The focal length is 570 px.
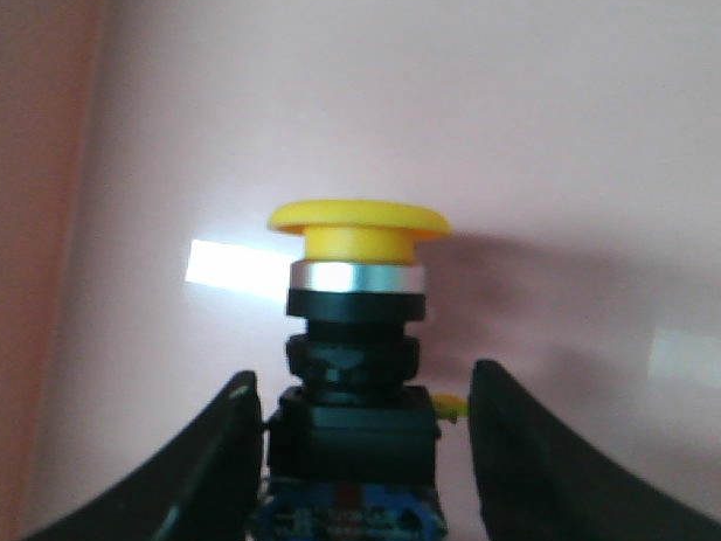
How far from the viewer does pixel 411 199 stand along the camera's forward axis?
171 millimetres

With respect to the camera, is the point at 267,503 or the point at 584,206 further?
the point at 584,206

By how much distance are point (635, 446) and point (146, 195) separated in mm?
161

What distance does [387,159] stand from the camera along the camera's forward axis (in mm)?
172

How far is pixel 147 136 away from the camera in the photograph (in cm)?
17.4

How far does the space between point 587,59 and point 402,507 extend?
0.446 ft

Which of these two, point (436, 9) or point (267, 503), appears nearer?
point (267, 503)

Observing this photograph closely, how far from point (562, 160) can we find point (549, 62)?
2.9 cm

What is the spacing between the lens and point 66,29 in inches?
6.00

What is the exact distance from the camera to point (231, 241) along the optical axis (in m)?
0.174

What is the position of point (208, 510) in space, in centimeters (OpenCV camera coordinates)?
(-2.0, 3.1, 7.6)

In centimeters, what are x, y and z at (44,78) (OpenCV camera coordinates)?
(-8.1, -4.9, 14.8)

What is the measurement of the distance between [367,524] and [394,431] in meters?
0.016

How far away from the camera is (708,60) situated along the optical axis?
0.165 meters

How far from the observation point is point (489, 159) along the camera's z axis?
170 mm

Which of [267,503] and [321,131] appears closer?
[267,503]

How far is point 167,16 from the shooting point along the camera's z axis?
0.568 ft

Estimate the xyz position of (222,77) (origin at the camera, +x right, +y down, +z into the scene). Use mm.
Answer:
(-42, -58, 173)

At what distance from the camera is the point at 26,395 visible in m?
0.165

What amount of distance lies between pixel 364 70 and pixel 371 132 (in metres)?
0.019

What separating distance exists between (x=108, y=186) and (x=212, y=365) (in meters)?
0.062
